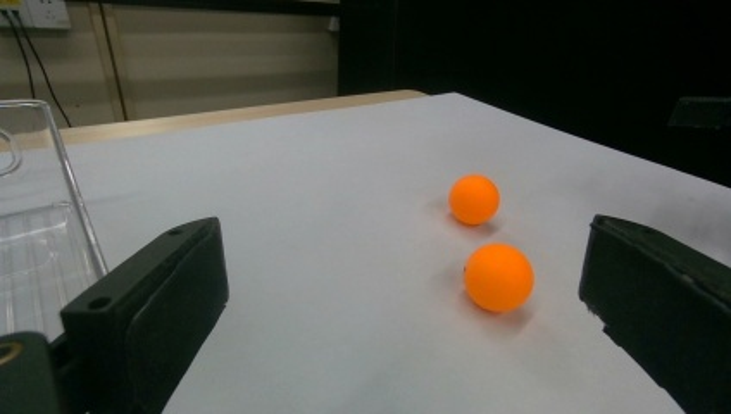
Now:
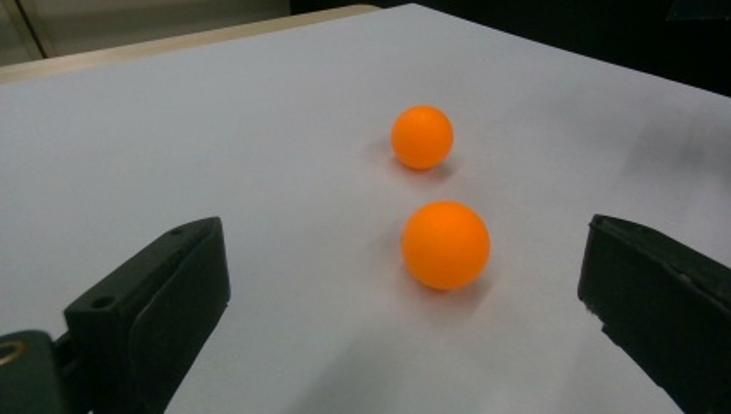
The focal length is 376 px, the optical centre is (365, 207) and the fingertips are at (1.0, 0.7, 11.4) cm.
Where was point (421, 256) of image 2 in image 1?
[480, 282]
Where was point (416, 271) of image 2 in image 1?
[475, 295]
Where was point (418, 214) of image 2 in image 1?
[476, 252]
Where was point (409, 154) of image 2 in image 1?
[464, 211]
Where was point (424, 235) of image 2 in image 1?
[483, 265]
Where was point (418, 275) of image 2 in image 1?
[476, 298]
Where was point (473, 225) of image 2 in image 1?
[521, 261]
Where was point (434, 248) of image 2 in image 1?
[492, 275]
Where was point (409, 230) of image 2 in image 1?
[470, 262]
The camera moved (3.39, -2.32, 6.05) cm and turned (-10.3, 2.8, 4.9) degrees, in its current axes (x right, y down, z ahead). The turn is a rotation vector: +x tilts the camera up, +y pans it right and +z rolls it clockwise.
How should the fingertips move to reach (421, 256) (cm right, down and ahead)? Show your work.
Match in image 1: (480, 282)
Lens distortion: small
With the camera's turn undone = (480, 282) rotated by (10.3, -2.8, -4.9) degrees = (461, 204)
Shift in y = 204 - 256 = -52 px
Pixels from centre = 204 - 207 = -3 px
Depth = (focal length * move down - pixels from centre * move ahead) / shift = (376 * (-2.32) - (-3) * 6.05) / (-52) = (-872.32 - (-18.15)) / (-52) = -854.17 / (-52) = 16.4 cm
Right of the camera = (x - centre x) * depth / focal length = (421 - 365) * 16.4 / 376 = 2.4 cm
Down from the camera = (y - centre y) * depth / focal length = (256 - 207) * 16.4 / 376 = 2.1 cm
From the fingertips = (right, down, depth) - fingertips = (2.4, 2.1, 16.4) - (1.0, 0.7, 11.4) = (1.4, 1.4, 5.0) cm
Between the fingers? no
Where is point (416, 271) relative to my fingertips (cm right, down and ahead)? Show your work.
Match in image 1: (475, 295)
Lens distortion: small
With the camera's turn undone = (475, 295) rotated by (10.3, -2.8, -4.9) degrees = (457, 217)
Shift in y = 217 - 271 = -54 px
Pixels from centre = 217 - 207 = 10 px
Depth = (focal length * move down - pixels from centre * move ahead) / shift = (376 * (-2.32) - 10 * 6.05) / (-54) = (-872.32 - 60.5) / (-54) = -932.82 / (-54) = 17.3 cm
Right of the camera = (x - centre x) * depth / focal length = (416 - 365) * 17.3 / 376 = 2.3 cm
Down from the camera = (y - centre y) * depth / focal length = (271 - 207) * 17.3 / 376 = 2.9 cm
From the fingertips = (right, down, depth) - fingertips = (2.3, 2.9, 17.3) - (1.0, 0.7, 11.4) = (1.3, 2.2, 5.9) cm
Between the fingers? no
